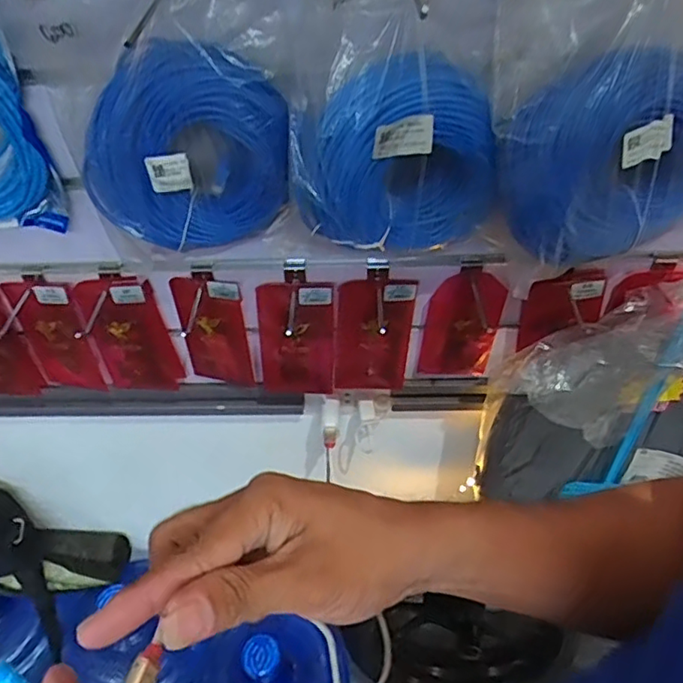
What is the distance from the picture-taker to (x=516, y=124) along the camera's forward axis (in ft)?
1.487

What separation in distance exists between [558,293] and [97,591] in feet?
2.992

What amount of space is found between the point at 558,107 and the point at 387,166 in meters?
0.136

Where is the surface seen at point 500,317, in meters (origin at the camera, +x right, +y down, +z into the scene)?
(0.193, -0.029, 0.705)

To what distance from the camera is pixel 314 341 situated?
0.673 meters

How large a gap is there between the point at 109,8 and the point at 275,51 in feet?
0.405

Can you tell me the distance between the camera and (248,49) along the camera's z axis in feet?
1.478

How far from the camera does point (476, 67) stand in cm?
45.0

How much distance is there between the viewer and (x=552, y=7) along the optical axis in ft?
1.379

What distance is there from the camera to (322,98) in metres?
0.437

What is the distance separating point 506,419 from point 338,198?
0.358 metres

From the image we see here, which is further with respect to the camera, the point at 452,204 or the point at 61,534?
the point at 61,534

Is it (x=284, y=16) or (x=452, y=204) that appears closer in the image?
(x=284, y=16)

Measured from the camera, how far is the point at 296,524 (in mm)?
263

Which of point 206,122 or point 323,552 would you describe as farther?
point 206,122

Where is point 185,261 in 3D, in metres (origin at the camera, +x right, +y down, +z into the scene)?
(-0.173, -0.089, 0.647)

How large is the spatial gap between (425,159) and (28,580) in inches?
37.71

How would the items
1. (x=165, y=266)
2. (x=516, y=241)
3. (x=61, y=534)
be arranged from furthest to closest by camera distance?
(x=61, y=534) > (x=165, y=266) > (x=516, y=241)

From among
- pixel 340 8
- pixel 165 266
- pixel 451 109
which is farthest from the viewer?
pixel 165 266

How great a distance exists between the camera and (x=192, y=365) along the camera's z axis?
74.6 cm

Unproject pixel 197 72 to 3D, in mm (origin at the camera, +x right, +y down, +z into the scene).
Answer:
(-110, -206, 447)

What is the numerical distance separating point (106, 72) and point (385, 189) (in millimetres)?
240

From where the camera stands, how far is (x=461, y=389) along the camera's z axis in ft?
2.535
